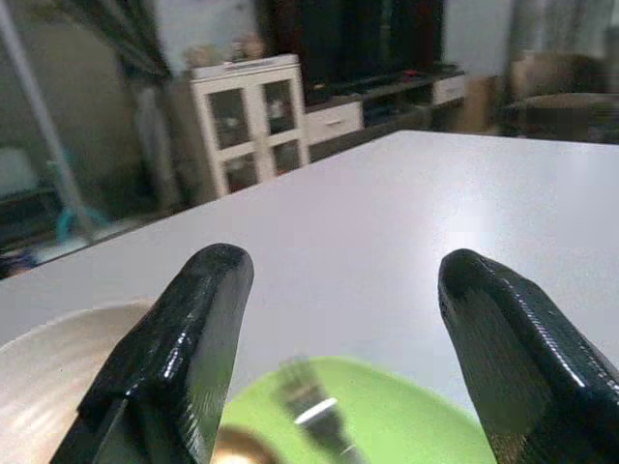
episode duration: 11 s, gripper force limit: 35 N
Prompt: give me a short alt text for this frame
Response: A gripper's two dark fingers over a white table with a fork on a green plate, and a cabinet in the background.

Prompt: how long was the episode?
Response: The episode lasted 11 s.

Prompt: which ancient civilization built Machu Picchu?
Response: Machu Picchu was built by the Inca.

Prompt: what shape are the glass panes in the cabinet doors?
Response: Rectangular

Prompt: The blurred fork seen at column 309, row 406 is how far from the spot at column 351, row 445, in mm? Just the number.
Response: 37

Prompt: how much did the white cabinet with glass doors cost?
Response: I can't tell the cabinet's price from a photo.

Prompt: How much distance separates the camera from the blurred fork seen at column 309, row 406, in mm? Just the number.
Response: 252

